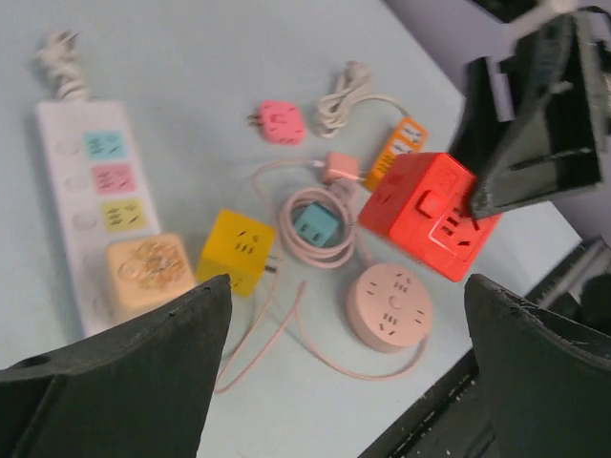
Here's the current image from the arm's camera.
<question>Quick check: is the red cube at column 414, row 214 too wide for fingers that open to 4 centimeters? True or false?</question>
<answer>true</answer>
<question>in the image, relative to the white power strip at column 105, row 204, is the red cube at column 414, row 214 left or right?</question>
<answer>right</answer>
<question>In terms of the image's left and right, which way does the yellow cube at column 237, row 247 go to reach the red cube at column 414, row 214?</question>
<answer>right</answer>
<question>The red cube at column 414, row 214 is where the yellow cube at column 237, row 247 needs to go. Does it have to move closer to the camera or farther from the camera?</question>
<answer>closer</answer>
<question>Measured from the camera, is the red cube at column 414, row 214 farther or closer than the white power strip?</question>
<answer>closer</answer>
